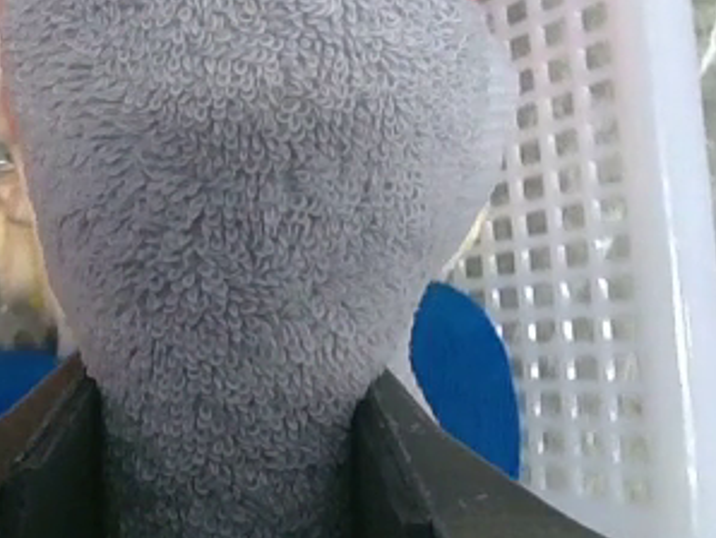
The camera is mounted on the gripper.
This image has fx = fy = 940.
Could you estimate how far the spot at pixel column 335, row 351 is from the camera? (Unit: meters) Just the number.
0.122

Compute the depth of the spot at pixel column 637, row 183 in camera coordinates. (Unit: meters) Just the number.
0.245

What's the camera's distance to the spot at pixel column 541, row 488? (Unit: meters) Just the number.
0.276

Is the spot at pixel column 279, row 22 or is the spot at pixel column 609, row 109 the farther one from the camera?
spot at pixel column 609, row 109

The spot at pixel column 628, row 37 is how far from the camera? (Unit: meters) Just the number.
0.246

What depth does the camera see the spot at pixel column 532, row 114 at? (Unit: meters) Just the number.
0.274

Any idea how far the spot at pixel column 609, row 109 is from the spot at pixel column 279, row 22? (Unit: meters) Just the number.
0.157

